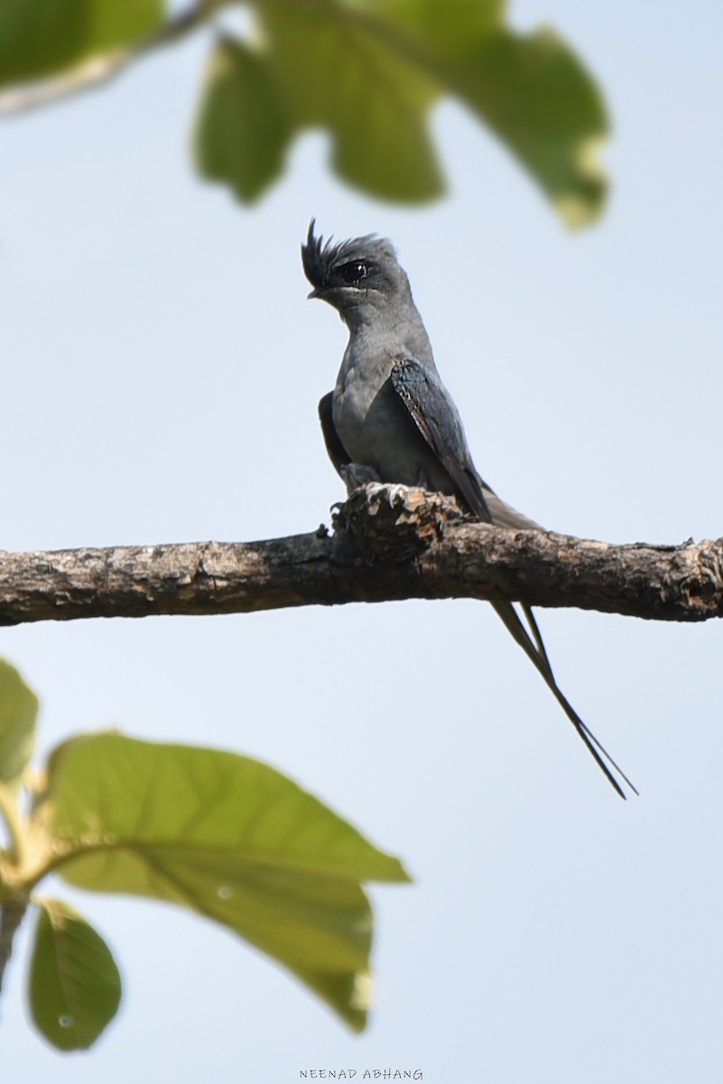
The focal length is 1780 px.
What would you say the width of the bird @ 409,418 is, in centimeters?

about 5.1cm

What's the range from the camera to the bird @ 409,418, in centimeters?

about 67.7cm

